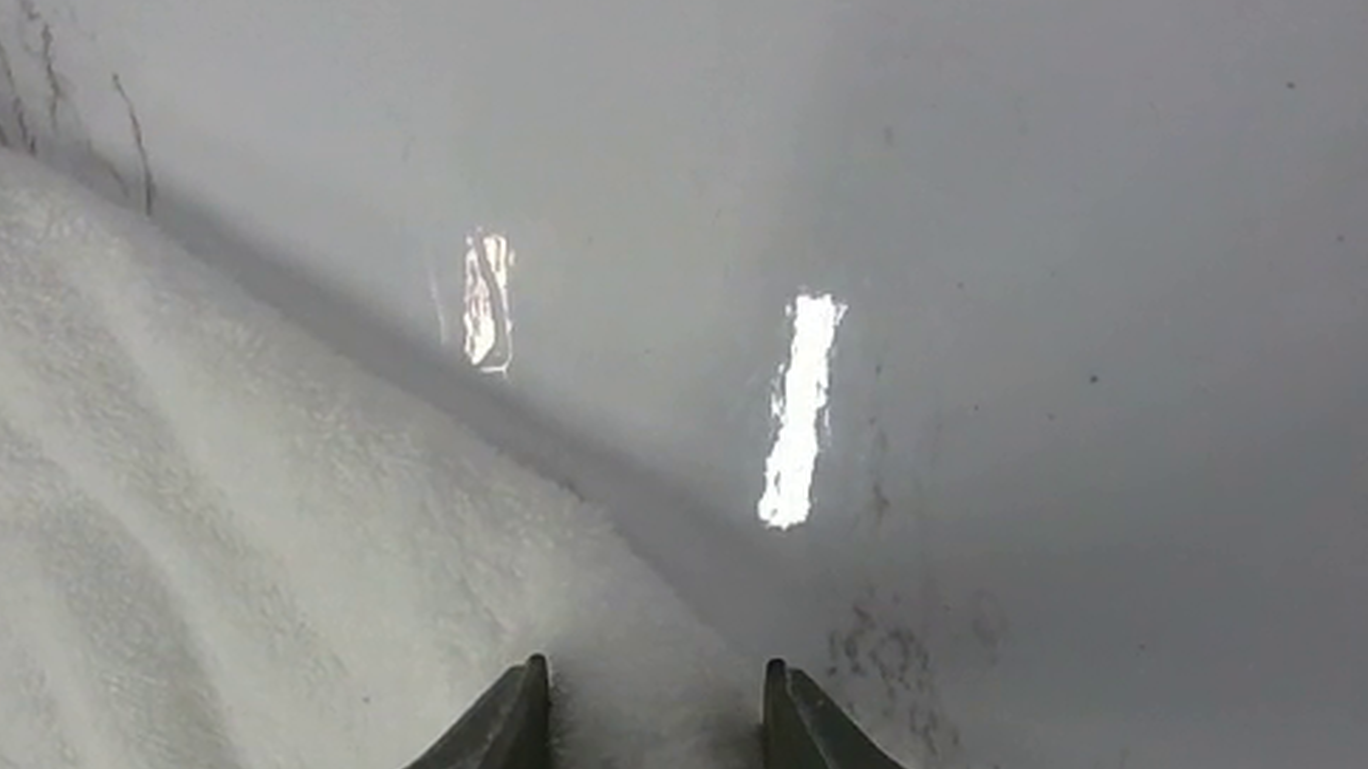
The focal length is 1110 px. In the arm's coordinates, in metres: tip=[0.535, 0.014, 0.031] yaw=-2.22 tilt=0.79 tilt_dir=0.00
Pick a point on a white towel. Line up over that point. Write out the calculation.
White towel: at (137, 578)
Spot straight below the gripper: (662, 694)
Error right in the picture ≈ -0.123 m
Error up in the picture ≈ -0.003 m
Picture right, in the arm's axes = (cos(yaw), sin(yaw)) = (cos(-2.22), sin(-2.22)) = (-0.605, -0.797)
Picture up, in the arm's axes = (-sin(yaw), cos(yaw)) = (0.797, -0.605)
Move = error right · picture right + error up · picture up = -0.123 · (-0.605, -0.797) + (-0.003) · (0.797, -0.605) = (0.072, 0.100) m
Target = tip + move = (0.535, 0.014) + (0.072, 0.100) = (0.607, 0.114) m
Distance to move = √(0.072² + 0.100²) = 0.123 m
Lined up already (within 0.02 m)? 0.123 ≥ 0.02, so no
